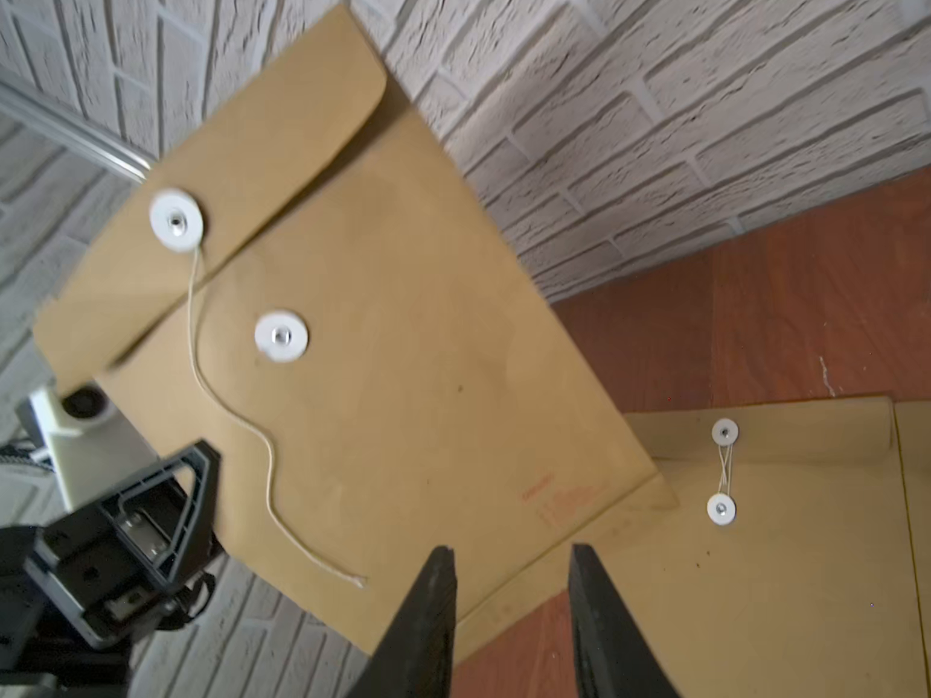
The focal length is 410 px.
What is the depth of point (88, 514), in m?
0.231
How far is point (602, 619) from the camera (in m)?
0.072
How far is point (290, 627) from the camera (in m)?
0.630
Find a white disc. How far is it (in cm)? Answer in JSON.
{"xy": [175, 214], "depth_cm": 17.4}
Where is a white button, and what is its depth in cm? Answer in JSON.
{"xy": [723, 508], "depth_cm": 34.7}
